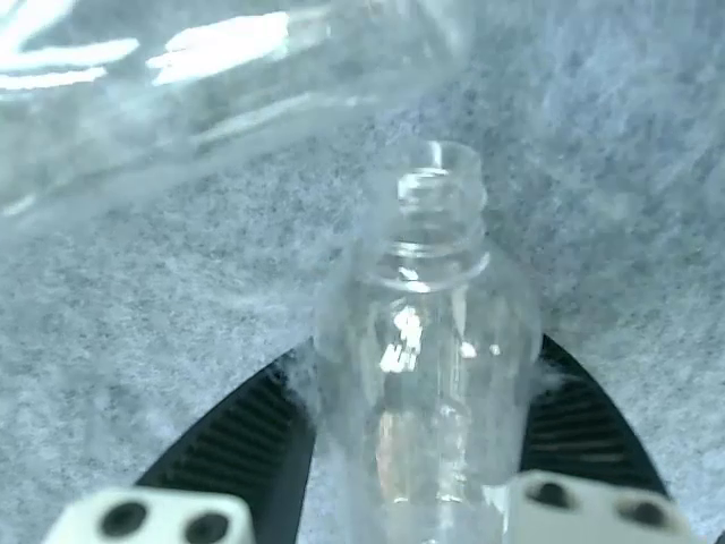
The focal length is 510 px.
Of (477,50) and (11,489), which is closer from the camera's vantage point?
(477,50)

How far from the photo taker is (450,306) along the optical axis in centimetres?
10.0

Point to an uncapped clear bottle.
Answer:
(440, 261)

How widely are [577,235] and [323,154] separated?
54 mm

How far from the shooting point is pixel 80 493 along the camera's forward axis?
0.425 feet

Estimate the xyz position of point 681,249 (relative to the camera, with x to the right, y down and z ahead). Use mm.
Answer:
(67, -4, 108)

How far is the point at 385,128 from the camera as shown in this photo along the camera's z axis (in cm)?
8.8

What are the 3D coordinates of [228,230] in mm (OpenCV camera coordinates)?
(-25, -8, 95)

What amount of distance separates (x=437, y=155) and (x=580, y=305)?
0.164 feet

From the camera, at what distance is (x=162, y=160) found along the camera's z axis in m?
0.086

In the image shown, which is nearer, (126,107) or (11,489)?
(126,107)

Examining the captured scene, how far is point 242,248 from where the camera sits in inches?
3.82

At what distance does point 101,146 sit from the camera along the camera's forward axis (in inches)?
3.31

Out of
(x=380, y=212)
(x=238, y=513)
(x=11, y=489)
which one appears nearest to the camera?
(x=238, y=513)

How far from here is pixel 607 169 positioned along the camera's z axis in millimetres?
96

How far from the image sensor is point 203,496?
77 mm

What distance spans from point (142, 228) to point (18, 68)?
0.099 feet
